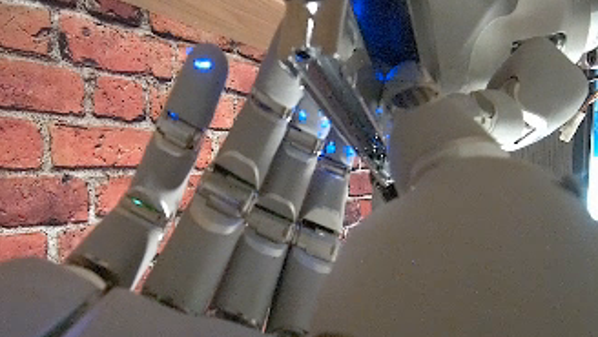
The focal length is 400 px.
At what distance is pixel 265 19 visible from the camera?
706 millimetres

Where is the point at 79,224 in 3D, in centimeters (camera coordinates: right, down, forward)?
(-31.2, 7.5, 54.5)

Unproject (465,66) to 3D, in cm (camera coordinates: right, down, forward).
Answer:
(8.9, -4.9, 23.6)

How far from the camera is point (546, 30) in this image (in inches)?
9.32

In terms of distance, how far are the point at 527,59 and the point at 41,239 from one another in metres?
0.553

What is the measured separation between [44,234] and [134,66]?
0.267 metres

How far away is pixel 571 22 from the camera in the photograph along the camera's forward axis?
0.776 feet

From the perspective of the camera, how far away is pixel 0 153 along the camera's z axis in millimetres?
478

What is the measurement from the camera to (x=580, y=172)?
176.3 centimetres

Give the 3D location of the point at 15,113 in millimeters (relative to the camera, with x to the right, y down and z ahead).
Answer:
(-360, -63, 498)

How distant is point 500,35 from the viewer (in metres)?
0.237

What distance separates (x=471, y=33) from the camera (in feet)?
0.765

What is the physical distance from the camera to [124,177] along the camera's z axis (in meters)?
0.602

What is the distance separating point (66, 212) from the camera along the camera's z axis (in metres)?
0.532

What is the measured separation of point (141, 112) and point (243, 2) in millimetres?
220
